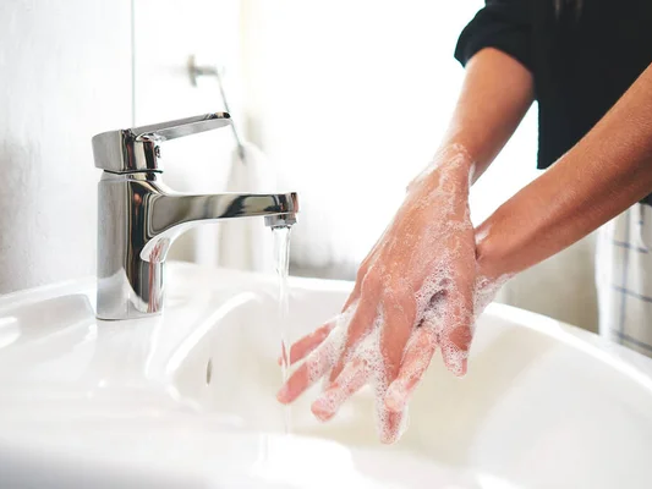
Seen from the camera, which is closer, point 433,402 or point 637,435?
point 637,435

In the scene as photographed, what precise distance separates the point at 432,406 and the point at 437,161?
0.89 feet

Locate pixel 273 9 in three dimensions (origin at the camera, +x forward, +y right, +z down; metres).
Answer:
(1.17, -0.12, -0.55)

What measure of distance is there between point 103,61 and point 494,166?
0.77 metres

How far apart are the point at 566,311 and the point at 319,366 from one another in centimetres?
82

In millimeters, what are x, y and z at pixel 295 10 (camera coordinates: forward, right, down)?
(1156, -70, -542)

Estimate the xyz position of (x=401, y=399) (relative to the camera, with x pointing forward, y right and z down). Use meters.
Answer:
(0.33, 0.05, 0.10)

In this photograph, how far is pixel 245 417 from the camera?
471 millimetres

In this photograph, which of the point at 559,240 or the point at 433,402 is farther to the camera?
the point at 433,402

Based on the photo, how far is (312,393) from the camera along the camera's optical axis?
57 centimetres

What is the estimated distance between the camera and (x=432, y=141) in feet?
3.53

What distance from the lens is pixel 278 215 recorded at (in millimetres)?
417

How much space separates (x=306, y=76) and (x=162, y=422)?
1.02 metres

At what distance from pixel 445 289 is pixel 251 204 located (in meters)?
0.18

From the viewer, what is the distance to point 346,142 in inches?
44.6

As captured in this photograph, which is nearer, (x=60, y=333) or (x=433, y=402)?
(x=60, y=333)

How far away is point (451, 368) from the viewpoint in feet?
1.26

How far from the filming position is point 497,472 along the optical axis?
16.4 inches

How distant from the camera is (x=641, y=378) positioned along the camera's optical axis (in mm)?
339

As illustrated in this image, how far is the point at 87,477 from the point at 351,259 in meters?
0.95

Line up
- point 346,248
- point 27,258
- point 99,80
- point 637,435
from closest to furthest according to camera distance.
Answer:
1. point 637,435
2. point 27,258
3. point 99,80
4. point 346,248

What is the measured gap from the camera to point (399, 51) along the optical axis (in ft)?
3.57

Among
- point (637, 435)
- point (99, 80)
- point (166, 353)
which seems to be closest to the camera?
point (637, 435)
